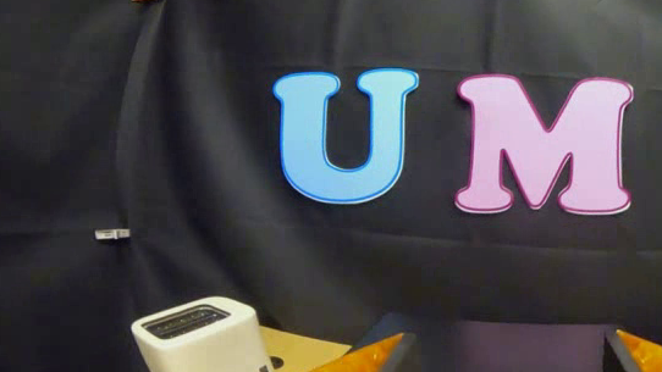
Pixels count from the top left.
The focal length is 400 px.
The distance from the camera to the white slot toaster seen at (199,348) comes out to 51.2 centimeters.
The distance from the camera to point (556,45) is 67.5 centimeters.
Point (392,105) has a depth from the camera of 80.8 centimeters.
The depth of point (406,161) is 80.0 centimeters.
